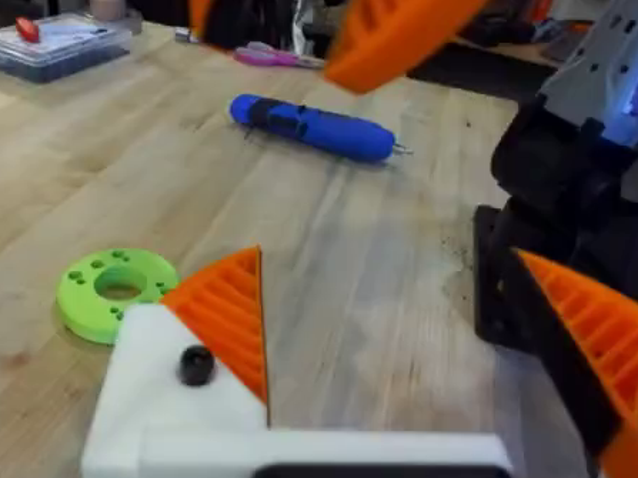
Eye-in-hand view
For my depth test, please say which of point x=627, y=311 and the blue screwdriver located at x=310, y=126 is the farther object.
The blue screwdriver located at x=310, y=126 is more distant.
